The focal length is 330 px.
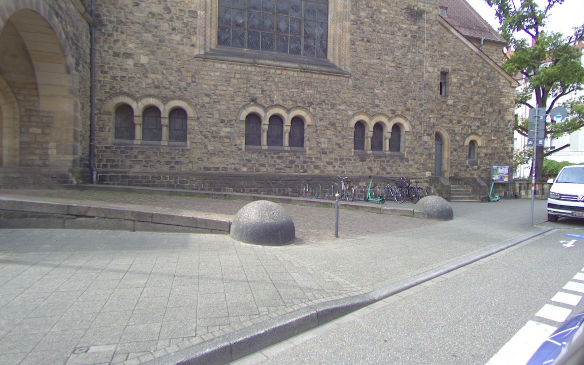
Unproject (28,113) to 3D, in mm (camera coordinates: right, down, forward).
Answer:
(-8693, -2199, 10842)

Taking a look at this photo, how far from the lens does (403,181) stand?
48.0 feet

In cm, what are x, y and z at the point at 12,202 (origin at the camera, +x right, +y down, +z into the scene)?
(-537, 36, 632)

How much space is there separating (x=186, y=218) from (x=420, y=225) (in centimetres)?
629

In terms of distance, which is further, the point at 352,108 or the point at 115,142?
the point at 352,108

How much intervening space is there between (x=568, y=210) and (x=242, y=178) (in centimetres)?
1166

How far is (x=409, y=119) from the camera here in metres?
16.6

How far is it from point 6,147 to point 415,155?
1679 centimetres

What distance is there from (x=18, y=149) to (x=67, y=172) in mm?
1599

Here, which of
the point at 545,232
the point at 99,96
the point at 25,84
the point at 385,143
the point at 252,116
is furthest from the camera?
the point at 385,143

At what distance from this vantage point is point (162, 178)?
13495 millimetres

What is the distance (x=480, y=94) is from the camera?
18963mm

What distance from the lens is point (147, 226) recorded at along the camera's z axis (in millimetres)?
6603

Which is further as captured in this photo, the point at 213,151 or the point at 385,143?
the point at 385,143

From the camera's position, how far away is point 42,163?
1100 centimetres

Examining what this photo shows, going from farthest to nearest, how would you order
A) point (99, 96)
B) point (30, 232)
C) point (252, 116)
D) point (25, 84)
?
point (252, 116) > point (99, 96) > point (25, 84) > point (30, 232)

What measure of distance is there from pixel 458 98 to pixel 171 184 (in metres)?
16.0

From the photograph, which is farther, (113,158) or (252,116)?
(252,116)

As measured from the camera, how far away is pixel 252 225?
19.9 feet

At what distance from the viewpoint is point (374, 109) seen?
16.1 meters

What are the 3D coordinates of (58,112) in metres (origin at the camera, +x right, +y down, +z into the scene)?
(-7.88, -2.27, 11.08)

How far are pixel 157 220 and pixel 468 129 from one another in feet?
59.5

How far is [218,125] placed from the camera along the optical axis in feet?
46.4
